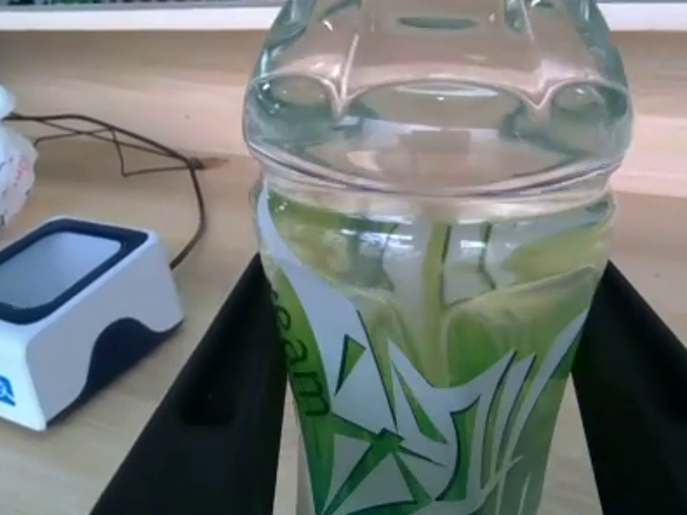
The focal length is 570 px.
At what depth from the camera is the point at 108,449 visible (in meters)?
0.300

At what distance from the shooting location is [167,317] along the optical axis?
0.375 meters

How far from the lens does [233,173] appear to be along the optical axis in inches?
25.99

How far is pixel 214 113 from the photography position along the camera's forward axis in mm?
717

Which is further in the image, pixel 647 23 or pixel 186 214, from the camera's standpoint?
pixel 186 214

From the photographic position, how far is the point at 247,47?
2.141 ft

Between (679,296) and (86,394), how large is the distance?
37.4cm

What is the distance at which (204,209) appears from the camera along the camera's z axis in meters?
0.572

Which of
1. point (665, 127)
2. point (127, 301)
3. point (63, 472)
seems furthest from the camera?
point (665, 127)

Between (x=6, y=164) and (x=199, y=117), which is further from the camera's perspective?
(x=199, y=117)

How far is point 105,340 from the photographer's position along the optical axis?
0.331m

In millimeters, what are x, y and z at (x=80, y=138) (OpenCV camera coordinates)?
(-363, -165, 823)

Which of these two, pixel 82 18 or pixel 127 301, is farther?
pixel 82 18

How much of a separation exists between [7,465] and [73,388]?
1.83 inches

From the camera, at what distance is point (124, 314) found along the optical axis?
0.341 m

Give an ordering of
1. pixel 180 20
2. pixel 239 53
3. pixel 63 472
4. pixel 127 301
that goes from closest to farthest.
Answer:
pixel 63 472, pixel 127 301, pixel 180 20, pixel 239 53

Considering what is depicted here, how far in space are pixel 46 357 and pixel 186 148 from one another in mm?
500

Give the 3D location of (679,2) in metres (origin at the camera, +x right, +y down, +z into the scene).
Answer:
(0.228, -0.174, 0.374)

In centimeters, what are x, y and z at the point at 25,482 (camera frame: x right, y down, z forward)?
(-15.6, 11.1, 28.7)

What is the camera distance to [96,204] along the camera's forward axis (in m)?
0.611

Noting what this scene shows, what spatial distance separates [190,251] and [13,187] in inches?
7.60

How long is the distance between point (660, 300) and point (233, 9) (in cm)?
43.2

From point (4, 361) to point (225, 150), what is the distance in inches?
18.84
